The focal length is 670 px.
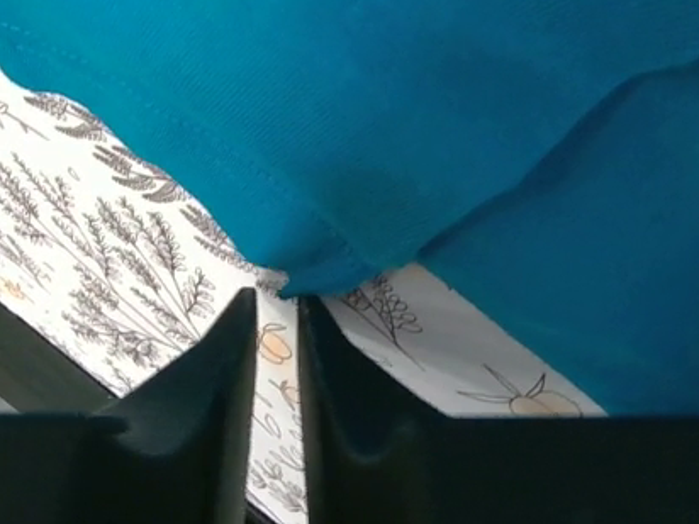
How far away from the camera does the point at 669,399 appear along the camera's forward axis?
105 millimetres

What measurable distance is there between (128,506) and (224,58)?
65 mm

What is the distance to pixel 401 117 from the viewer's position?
0.09m

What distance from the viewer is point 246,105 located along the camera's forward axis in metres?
0.10

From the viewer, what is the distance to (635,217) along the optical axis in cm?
8.7

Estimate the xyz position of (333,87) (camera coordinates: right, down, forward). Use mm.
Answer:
(-2, -24, 89)

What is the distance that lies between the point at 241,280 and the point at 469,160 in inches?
3.34

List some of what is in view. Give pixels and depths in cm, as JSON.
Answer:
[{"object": "teal cloth", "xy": [418, 5], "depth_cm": 7.7}]

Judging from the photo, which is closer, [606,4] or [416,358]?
[606,4]

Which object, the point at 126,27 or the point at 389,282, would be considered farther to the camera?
the point at 389,282

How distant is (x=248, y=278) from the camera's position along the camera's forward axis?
158 millimetres

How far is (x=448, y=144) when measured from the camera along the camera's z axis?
8.7 centimetres

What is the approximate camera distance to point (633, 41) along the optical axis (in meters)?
0.07

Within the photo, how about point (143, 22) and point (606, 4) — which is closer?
point (606, 4)

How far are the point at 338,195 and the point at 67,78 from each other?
68 millimetres

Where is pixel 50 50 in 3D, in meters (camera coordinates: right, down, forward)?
(-0.058, -0.041, 0.121)

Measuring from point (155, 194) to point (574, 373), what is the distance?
9.7cm

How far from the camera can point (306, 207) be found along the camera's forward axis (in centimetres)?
11.7
